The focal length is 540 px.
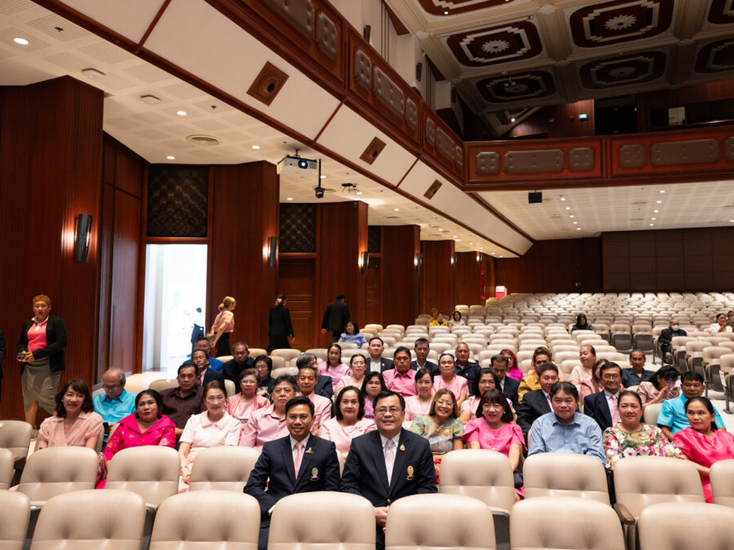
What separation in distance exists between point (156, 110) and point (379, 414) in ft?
16.1

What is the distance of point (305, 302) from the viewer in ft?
40.9

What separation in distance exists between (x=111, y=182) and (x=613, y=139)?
1078cm

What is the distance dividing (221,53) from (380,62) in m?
3.66

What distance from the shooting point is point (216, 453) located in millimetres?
3396

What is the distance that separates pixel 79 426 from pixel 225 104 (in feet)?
12.2

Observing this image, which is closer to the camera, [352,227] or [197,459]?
[197,459]

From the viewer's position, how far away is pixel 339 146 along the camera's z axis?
8.12 meters

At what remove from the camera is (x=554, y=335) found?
9.28 m

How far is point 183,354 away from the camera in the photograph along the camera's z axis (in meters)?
9.20

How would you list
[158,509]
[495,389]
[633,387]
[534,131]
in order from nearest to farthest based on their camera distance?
[158,509] → [495,389] → [633,387] → [534,131]

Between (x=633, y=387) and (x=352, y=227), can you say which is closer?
(x=633, y=387)

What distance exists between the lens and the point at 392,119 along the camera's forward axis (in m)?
8.90

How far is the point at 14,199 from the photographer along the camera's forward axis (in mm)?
5745

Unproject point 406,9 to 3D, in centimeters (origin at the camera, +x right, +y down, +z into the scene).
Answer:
(80, -539, 1100)

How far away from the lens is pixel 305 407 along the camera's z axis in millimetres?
3248

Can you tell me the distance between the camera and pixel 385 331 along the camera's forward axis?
1047cm

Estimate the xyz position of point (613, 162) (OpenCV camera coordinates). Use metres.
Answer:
(5.83, -2.66, 12.68)

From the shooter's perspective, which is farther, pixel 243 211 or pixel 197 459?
pixel 243 211

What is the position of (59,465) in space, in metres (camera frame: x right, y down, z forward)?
(-1.83, 1.13, 3.29)

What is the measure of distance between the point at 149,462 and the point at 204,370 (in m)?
2.41

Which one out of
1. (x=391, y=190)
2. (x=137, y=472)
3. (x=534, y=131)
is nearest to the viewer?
(x=137, y=472)

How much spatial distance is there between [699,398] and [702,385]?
0.76 m
